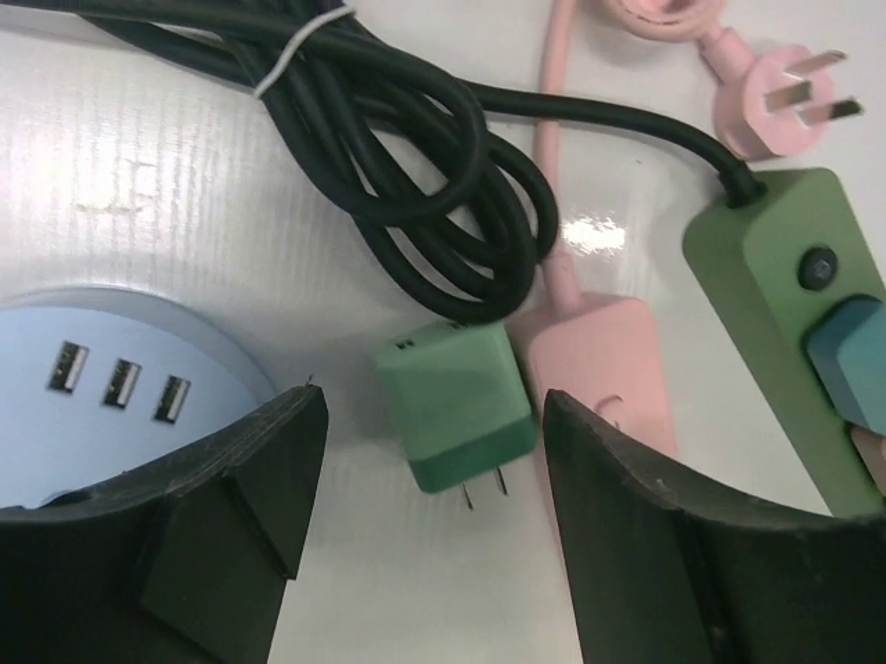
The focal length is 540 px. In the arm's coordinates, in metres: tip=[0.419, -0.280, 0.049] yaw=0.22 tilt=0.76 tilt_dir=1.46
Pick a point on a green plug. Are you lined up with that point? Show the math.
Green plug: pixel (450, 376)
Where the gripper would land, going straight down: (427, 390)
Gap right in the image ≈ 0.007 m
Gap up in the image ≈ 0.004 m
Image right, in the arm's axes = (cos(yaw), sin(yaw)) = (cos(0.22), sin(0.22)) = (0.976, 0.218)
Image up, in the arm's axes = (-sin(yaw), cos(yaw)) = (-0.218, 0.976)
Move = gap right * image right + gap up * image up = 0.007 * (0.976, 0.218) + 0.004 * (-0.218, 0.976) = (0.006, 0.005) m
New position = tip + move = (0.419, -0.280) + (0.006, 0.005) = (0.425, -0.275) m
Length of the move = sqrt(0.006^2 + 0.005^2) = 0.008 m
Lined up (within 0.02 m)? 0.008 < 0.02, so yes
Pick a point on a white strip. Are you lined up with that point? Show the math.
White strip: pixel (314, 24)
Where the gripper would land, going straight down: (427, 390)
Gap right in the image ≈ -0.028 m
Gap up in the image ≈ 0.091 m
Image right, in the arm's axes = (cos(yaw), sin(yaw)) = (cos(0.22), sin(0.22)) = (0.976, 0.218)
Image up, in the arm's axes = (-sin(yaw), cos(yaw)) = (-0.218, 0.976)
Move = gap right * image right + gap up * image up = -0.028 * (0.976, 0.218) + 0.091 * (-0.218, 0.976) = (-0.047, 0.083) m
New position = tip + move = (0.419, -0.280) + (-0.047, 0.083) = (0.372, -0.197) m
Length of the move = sqrt((-0.047)^2 + 0.083^2) = 0.095 m
Lined up (within 0.02 m)? 0.095 >= 0.02, so no
